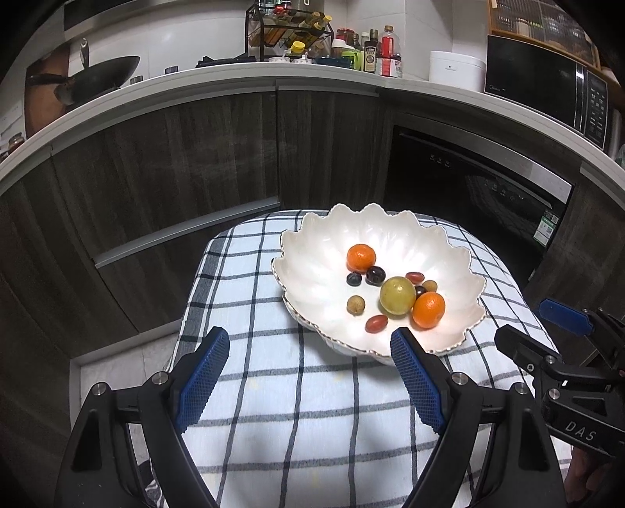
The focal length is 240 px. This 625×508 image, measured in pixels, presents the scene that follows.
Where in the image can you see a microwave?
[546,85]

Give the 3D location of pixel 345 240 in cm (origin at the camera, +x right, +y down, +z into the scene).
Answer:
(5.9, -4.1, 38.6)

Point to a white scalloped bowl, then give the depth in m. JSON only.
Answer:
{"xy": [449, 265], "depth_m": 0.326}

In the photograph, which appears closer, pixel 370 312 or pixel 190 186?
pixel 370 312

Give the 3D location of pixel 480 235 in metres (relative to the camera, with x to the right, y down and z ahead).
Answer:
(0.486, -0.086, 0.550)

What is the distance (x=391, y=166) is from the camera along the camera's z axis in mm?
748

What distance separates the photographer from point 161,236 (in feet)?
1.801

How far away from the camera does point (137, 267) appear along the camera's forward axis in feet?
1.797

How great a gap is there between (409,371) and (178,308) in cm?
78.9

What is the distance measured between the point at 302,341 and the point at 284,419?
9.6 cm

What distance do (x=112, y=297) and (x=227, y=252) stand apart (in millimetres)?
493

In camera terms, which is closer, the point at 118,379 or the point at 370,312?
the point at 370,312

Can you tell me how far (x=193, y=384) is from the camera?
71 mm

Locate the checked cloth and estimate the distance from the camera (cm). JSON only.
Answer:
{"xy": [272, 391], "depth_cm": 22.3}

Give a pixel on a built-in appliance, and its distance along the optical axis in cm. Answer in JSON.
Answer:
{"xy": [468, 184], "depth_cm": 52.2}

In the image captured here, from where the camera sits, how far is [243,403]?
0.686 ft

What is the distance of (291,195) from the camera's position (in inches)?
27.61

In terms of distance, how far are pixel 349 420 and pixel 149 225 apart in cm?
60.8

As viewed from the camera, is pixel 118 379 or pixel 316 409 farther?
pixel 118 379

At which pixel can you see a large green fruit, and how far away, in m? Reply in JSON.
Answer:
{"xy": [397, 295], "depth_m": 0.268}

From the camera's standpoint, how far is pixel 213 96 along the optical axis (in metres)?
0.414

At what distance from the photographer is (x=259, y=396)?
0.714 feet
